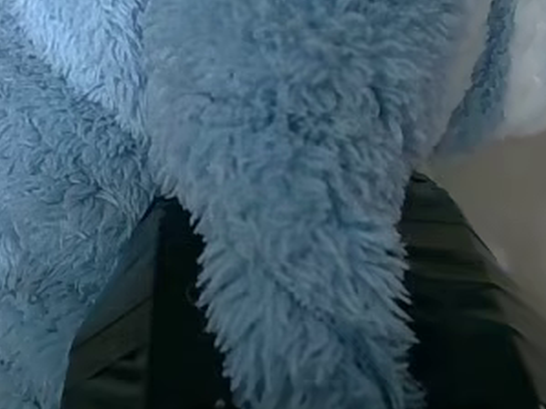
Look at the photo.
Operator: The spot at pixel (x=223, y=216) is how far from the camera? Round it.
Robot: 0.06 metres
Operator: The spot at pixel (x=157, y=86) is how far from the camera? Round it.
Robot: 0.07 metres
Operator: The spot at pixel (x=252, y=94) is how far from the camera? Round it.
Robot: 0.06 metres
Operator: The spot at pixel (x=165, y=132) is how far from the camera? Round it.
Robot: 0.07 metres
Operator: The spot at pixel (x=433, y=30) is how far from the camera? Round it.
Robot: 0.07 metres
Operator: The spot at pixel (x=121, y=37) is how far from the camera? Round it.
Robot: 0.08 metres
